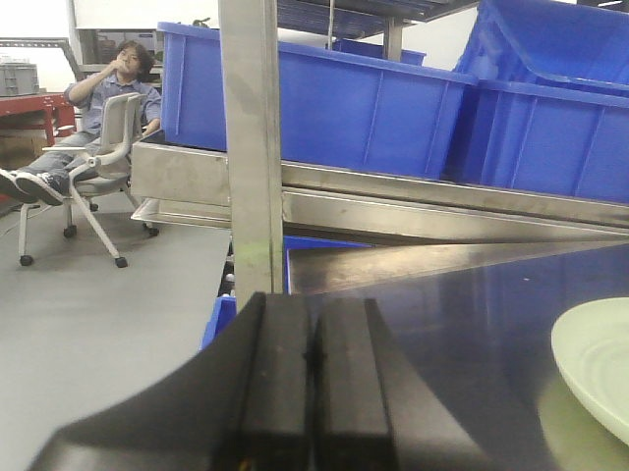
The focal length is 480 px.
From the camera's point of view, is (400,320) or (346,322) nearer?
(346,322)

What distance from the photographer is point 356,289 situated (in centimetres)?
49.5

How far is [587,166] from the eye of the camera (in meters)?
0.697

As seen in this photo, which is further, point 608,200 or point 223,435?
point 608,200

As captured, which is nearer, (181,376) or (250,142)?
(181,376)

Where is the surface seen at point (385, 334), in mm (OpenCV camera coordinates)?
(17, 25, 100)

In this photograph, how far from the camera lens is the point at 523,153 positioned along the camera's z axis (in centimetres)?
68.6

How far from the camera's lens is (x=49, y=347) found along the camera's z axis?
70.10 inches

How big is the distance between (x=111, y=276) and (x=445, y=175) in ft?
6.594

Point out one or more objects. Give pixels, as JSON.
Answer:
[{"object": "seated person", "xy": [93, 119]}]

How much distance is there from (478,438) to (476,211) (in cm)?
41.4

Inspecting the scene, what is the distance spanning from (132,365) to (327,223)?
52.34 inches

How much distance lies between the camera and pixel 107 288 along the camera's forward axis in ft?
7.401

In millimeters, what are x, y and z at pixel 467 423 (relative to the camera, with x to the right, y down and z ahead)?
(104, 131, 305)

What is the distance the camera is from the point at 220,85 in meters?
0.714

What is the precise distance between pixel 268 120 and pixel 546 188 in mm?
421

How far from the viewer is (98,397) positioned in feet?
4.933

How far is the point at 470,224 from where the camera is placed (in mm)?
636
